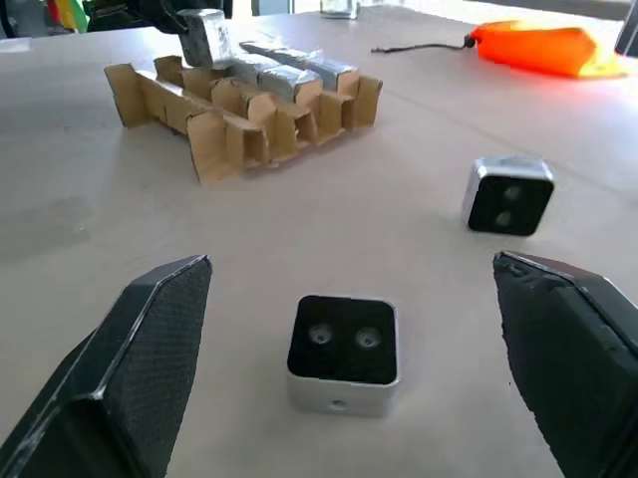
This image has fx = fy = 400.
<question>does the camera sit more than 0.2 m from the point at (147, 125)</question>
<answer>yes</answer>
<question>In terms of distance to the camera, which is greater: the point at (291, 421) or the point at (363, 120)? Reply in plain English.</question>
<answer>Comparing the point at (363, 120) and the point at (291, 421), the more distant object is the point at (363, 120).</answer>
<question>I'd like the distance from the camera to the point at (501, 286). Reply in plain English.</question>
<answer>The camera is separated from the point at (501, 286) by 0.095 m.</answer>
<question>How far from the point at (147, 125) is the point at (363, 120)? Reply in plain English.</question>
<answer>The direct distance between the point at (363, 120) and the point at (147, 125) works out to 0.197 m.</answer>
<question>Which of the point at (248, 49) and the point at (503, 71) is at the front, depth-wise? Reply in plain English.</question>
<answer>Weighing the point at (248, 49) against the point at (503, 71) for camera distance, the nearer is the point at (248, 49).</answer>
<question>In this picture, how far from the camera is the point at (88, 145)? Reply in plain English.</question>
<answer>The camera is separated from the point at (88, 145) by 0.324 m.</answer>
<question>What distance separates the point at (503, 71) from the point at (501, 286)? Reply in plain English.</question>
<answer>The 3D distance between the point at (503, 71) and the point at (501, 286) comes to 0.516 m.</answer>
